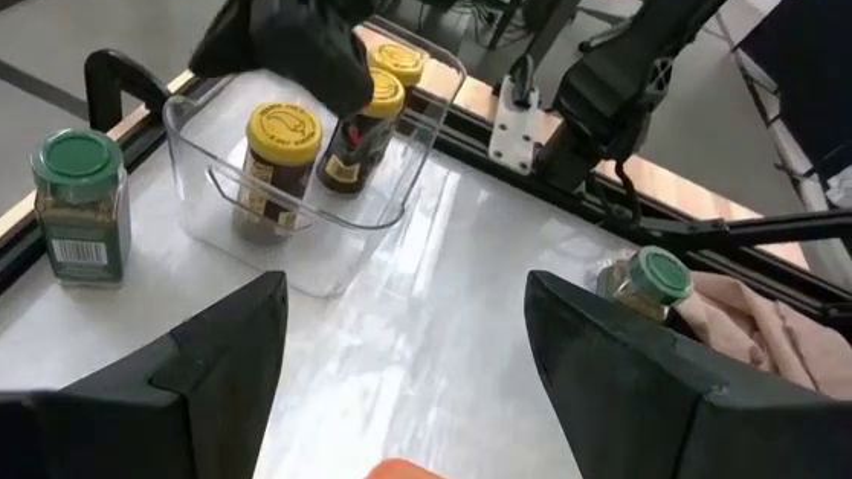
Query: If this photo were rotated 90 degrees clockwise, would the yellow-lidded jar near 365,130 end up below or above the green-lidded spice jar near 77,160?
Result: below
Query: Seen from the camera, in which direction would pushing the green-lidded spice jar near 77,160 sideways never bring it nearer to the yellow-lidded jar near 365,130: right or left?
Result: left
